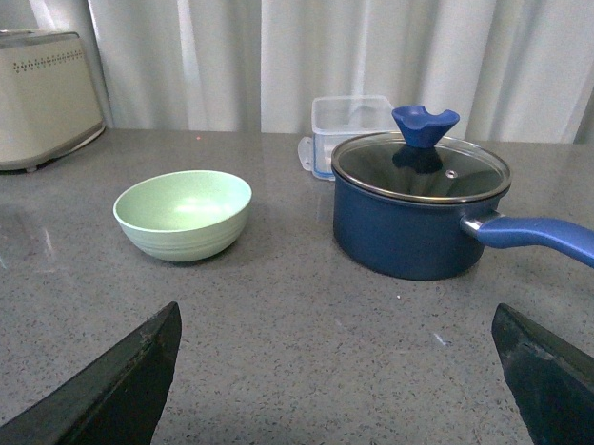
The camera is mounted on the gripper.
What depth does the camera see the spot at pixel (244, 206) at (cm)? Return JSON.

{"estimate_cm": 36.2}

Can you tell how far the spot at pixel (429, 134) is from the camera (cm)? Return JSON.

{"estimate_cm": 34.3}

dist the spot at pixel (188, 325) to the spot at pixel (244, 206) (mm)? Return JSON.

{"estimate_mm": 120}

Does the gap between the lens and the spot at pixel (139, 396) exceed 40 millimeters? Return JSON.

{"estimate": true}

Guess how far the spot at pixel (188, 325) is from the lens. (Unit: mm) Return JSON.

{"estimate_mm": 308}

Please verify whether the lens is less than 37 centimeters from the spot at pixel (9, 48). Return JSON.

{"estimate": false}

